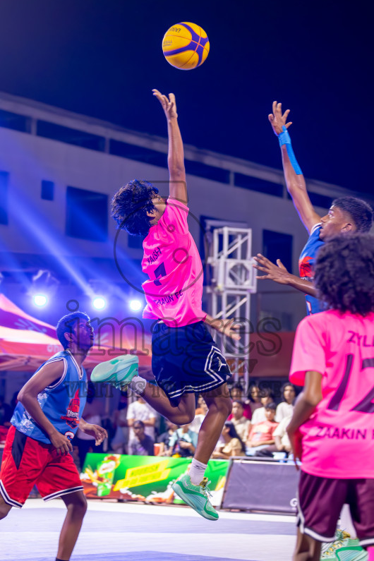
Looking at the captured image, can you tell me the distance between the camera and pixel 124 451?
1770 cm

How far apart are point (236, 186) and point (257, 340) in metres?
9.80

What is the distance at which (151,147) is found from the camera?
2930 centimetres

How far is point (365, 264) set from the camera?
3651 millimetres

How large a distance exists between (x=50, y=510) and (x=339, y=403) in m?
10.6

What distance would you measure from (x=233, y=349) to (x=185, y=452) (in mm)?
5309

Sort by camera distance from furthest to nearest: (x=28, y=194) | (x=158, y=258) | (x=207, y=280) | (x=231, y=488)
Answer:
(x=28, y=194) > (x=207, y=280) > (x=231, y=488) > (x=158, y=258)

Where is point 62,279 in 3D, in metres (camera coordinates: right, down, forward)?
(-2.95, -0.03, 18.67)

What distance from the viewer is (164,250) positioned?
17.7 ft

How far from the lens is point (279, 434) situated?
14001mm

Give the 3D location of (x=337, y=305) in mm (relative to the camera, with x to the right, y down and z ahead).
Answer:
(694, 114, 3654)

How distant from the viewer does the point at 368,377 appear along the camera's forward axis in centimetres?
352

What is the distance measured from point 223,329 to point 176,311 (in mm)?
349

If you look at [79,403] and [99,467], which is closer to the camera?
[79,403]

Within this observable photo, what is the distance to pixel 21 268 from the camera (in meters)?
17.8

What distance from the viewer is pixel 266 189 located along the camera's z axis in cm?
3330

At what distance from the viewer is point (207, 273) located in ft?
61.9

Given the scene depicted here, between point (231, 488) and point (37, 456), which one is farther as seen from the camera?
point (231, 488)

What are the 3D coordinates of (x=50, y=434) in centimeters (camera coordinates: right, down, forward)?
(-102, 115, 588)

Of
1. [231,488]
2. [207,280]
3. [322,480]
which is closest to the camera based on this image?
[322,480]

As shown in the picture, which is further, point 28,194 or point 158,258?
point 28,194

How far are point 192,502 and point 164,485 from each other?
938cm

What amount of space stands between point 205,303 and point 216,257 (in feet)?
21.8
